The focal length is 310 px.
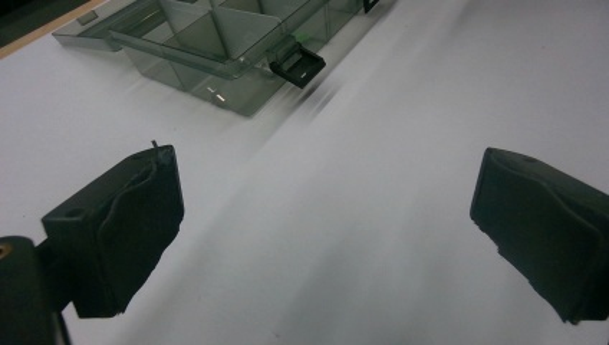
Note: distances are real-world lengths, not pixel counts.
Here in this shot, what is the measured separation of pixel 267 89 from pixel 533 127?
0.15 meters

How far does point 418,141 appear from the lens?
170 millimetres

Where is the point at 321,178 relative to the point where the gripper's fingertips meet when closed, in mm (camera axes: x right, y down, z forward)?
(-1, 1, 54)

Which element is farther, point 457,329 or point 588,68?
point 588,68

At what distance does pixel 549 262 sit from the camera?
0.07 m

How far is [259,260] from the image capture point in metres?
0.14

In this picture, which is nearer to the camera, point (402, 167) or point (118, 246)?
point (118, 246)

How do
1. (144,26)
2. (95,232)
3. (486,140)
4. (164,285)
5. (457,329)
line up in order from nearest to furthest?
(95,232)
(457,329)
(164,285)
(486,140)
(144,26)

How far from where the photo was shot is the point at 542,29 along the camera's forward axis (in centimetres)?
21.4

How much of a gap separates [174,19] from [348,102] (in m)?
0.16

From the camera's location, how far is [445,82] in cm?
19.5

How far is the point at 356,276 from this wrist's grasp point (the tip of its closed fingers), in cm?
4.8

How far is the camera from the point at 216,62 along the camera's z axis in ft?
0.57

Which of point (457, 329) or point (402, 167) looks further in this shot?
point (402, 167)

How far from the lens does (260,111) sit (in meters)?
0.21

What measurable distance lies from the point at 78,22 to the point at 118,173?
0.35m

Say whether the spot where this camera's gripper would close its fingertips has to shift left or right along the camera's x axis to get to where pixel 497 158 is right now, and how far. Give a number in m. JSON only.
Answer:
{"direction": "right", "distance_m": 0.040}

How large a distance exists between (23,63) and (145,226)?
0.36m

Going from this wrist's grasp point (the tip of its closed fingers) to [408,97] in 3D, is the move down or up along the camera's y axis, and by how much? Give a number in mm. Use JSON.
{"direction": "up", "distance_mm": 49}

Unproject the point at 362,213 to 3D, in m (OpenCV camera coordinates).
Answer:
(0.028, 0.019, 0.149)

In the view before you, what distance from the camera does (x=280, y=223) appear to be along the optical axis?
15.2cm

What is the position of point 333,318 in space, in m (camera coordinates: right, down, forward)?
(0.012, 0.057, 0.122)

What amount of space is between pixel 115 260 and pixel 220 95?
0.15 m

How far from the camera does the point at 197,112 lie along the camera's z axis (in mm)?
216

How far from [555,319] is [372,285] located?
0.07 meters

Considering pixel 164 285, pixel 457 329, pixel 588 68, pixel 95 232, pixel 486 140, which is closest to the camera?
pixel 95 232

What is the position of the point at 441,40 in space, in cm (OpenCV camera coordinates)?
(9.9, -9.5, 22.4)
